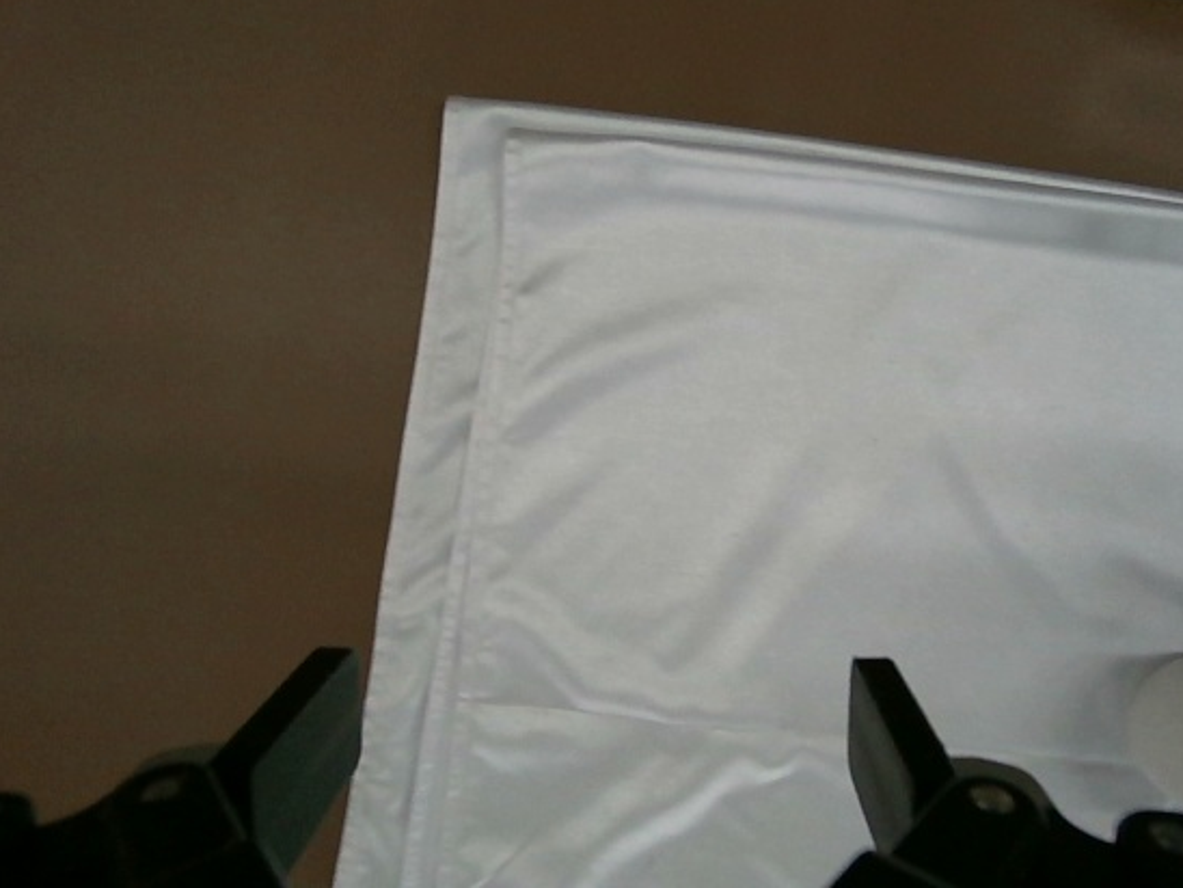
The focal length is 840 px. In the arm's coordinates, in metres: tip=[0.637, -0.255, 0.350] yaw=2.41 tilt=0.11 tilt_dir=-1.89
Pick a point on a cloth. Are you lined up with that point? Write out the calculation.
Cloth: at (773, 407)
Where the gripper would land: (668, 484)
Offset right in the image ≈ 0.066 m
Offset up in the image ≈ 0.046 m
Image right, in the arm's axes = (cos(yaw), sin(yaw)) = (cos(2.41), sin(2.41)) = (-0.744, 0.668)
Image up, in the arm's axes = (-sin(yaw), cos(yaw)) = (-0.668, -0.744)
Move = offset right · image right + offset up · image up = 0.066 · (-0.744, 0.668) + 0.046 · (-0.668, -0.744) = (-0.080, 0.010) m
New position = tip + move = (0.637, -0.255) + (-0.080, 0.010) = (0.557, -0.245) m
Distance to move = √((-0.080)² + 0.010²) = 0.081 m
Lined up (within 0.02 m)? 0.081 ≥ 0.02, so no
